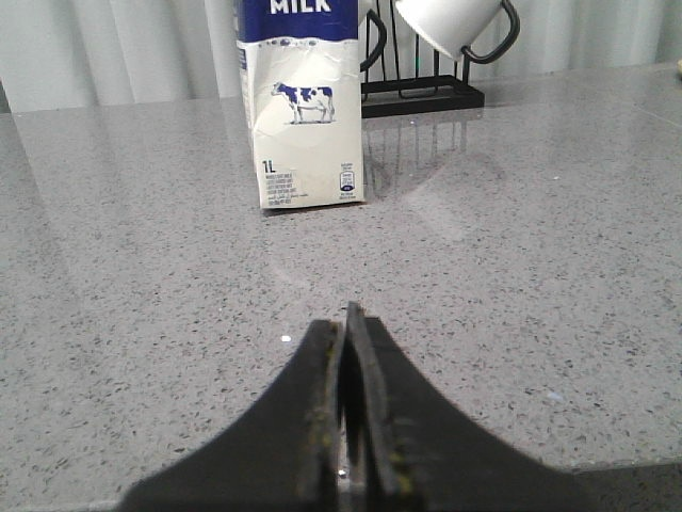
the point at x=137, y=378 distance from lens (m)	0.22
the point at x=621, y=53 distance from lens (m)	0.75
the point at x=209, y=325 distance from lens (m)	0.25
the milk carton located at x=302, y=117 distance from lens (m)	0.33
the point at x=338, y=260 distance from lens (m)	0.30
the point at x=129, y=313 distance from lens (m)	0.27
